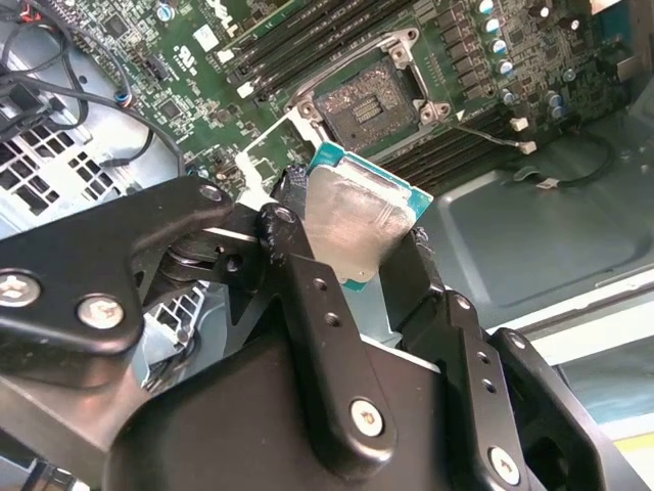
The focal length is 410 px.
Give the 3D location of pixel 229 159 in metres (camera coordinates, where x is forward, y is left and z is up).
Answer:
(0.309, 0.073, 0.064)

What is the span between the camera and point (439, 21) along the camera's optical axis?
0.823ft

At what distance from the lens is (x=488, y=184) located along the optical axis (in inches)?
12.24

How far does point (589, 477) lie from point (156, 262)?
99mm

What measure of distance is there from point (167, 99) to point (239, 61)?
0.062 metres

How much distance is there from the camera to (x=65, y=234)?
7.0 centimetres

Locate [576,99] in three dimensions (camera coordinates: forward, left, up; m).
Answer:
(0.280, -0.176, 0.100)

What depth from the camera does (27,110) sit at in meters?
0.232

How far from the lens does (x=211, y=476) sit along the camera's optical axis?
2.02 inches

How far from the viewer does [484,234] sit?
0.900 ft

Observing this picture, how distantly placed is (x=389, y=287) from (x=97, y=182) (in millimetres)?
270

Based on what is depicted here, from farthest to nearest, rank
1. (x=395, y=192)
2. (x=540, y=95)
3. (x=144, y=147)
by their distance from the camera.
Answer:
(x=144, y=147) → (x=540, y=95) → (x=395, y=192)

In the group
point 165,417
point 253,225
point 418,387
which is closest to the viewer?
point 165,417

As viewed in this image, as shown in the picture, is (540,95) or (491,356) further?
(540,95)

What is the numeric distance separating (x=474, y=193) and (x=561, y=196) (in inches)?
2.55

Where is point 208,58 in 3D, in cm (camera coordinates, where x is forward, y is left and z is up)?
(26.9, 7.7, 12.3)

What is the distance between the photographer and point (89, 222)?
0.075 m

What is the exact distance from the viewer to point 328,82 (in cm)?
27.5

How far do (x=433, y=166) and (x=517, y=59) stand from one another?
0.289ft

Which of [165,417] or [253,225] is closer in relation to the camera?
[165,417]

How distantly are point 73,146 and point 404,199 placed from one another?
0.281 m

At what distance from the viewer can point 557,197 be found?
0.262 m

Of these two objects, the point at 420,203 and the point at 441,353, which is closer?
the point at 441,353
